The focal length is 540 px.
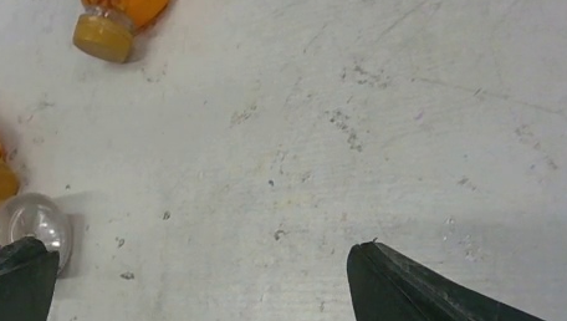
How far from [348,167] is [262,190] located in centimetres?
5.0

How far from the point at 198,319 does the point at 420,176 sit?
14.1cm

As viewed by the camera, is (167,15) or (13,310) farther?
(167,15)

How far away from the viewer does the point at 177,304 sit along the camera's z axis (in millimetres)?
303

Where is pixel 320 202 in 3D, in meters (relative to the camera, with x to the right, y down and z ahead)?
(0.019, 0.022, 0.293)

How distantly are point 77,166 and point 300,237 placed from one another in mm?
182

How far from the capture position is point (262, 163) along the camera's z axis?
316 millimetres

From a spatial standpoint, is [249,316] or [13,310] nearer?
[13,310]

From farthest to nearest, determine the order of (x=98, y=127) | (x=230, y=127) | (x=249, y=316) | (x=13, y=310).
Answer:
(x=98, y=127) → (x=230, y=127) → (x=249, y=316) → (x=13, y=310)

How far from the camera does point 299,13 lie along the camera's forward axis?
34.6cm

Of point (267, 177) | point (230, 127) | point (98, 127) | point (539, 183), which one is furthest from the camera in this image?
point (98, 127)

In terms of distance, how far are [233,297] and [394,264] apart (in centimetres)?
18.5

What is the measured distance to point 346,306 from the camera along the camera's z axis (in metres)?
0.267

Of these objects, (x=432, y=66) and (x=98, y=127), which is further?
(x=98, y=127)

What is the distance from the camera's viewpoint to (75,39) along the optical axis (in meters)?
0.369

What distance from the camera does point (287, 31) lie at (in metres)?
0.344

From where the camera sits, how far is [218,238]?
309 mm

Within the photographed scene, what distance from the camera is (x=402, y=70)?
0.304m

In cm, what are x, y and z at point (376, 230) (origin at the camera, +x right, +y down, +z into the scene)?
(4.5, 3.5, 27.6)

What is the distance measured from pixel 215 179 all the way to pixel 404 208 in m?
0.112

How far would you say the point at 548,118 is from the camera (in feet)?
0.870

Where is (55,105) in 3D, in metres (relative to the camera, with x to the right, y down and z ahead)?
(-0.180, -0.044, 0.409)

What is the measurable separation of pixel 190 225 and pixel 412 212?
0.416 ft
